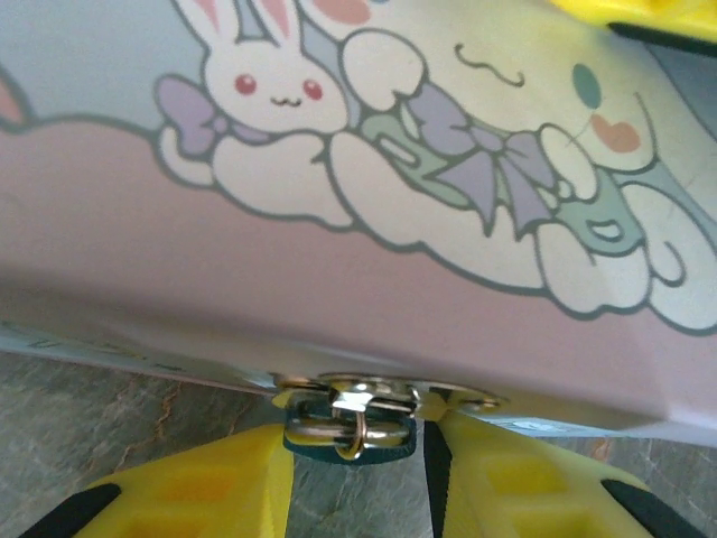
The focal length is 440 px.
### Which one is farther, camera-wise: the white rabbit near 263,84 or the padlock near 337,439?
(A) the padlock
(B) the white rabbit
A

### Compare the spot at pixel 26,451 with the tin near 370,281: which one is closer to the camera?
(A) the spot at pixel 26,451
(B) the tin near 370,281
B

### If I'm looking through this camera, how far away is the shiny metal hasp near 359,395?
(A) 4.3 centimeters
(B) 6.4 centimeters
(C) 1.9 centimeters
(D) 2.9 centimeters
B

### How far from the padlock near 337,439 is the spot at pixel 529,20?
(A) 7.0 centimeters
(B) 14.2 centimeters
A

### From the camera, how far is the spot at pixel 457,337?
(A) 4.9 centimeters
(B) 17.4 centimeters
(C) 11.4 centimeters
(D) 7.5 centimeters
A

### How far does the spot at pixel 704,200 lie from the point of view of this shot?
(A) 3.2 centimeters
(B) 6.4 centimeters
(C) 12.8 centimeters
B

